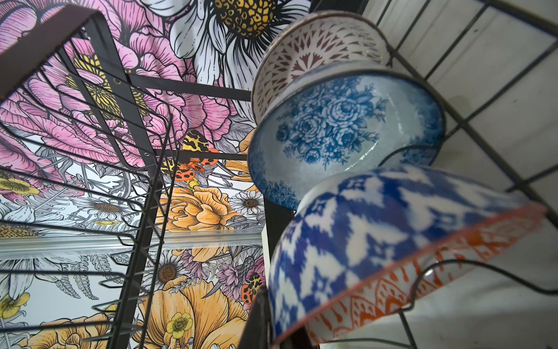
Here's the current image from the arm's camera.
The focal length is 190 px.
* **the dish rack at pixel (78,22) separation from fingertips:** 19.9 cm.
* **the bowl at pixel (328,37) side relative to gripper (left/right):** Right.
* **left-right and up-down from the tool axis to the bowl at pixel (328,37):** Right by 4.9 cm and up by 11.7 cm.
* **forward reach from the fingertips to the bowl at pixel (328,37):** 13.5 cm.
